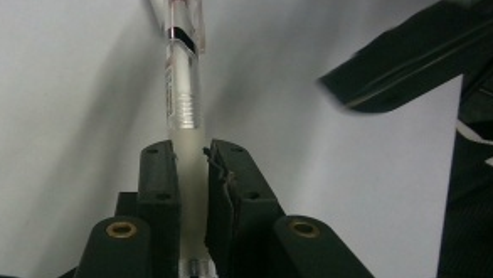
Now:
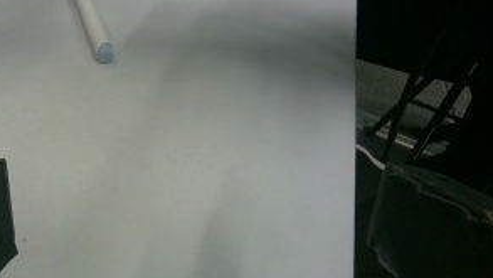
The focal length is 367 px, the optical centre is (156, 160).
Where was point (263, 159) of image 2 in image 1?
[349, 161]
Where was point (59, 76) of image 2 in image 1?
[120, 57]
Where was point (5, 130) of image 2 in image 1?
[72, 136]
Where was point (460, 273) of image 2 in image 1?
on the gripper
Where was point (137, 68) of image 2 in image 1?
[206, 38]
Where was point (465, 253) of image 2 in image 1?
on the gripper
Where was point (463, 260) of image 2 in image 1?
on the gripper
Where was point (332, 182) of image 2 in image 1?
[424, 189]
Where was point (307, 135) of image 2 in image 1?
[400, 126]
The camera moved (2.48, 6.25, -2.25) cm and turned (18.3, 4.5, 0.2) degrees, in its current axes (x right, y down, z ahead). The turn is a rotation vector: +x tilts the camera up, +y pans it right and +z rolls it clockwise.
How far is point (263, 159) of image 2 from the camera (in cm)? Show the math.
In image 1: (349, 161)
Lens distortion: small
With the camera's turn undone = (349, 161) rotated by (-18.3, -4.5, -0.2) degrees = (323, 279)
Parallax in y = 279 − 159 = 120 px
Pixels from centre = 279 − 160 = 119 px
Depth = (focal length × move down − pixels from centre × move ahead) ÷ parallax = (367 × 6.25 − 119 × (-2.25)) ÷ 120 = (2293.75 − (-267.75)) ÷ 120 = 2561.5 ÷ 120 = 21.3 cm
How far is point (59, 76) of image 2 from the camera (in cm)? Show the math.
In image 1: (120, 57)
Lens distortion: small
With the camera's turn undone = (120, 57) rotated by (-18.3, -4.5, -0.2) degrees = (92, 177)
Parallax in y = 177 − 76 = 101 px
Pixels from centre = 177 − 160 = 17 px
Depth = (focal length × move down − pixels from centre × move ahead) ÷ parallax = (367 × 6.25 − 17 × (-2.25)) ÷ 101 = (2293.75 − (-38.25)) ÷ 101 = 2332 ÷ 101 = 23.1 cm
